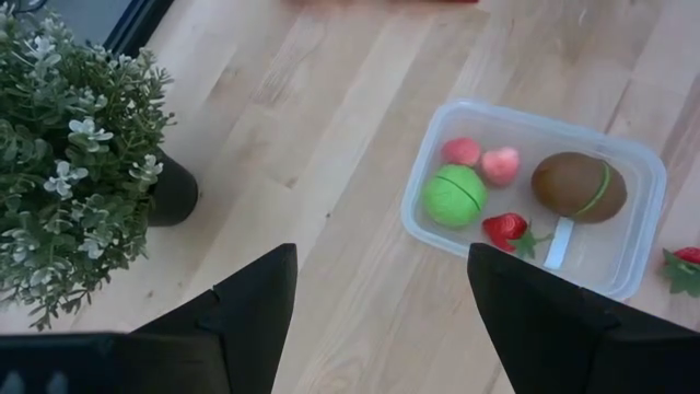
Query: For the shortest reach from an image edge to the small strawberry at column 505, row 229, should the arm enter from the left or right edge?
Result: right
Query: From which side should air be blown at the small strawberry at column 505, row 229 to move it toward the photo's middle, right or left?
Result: right
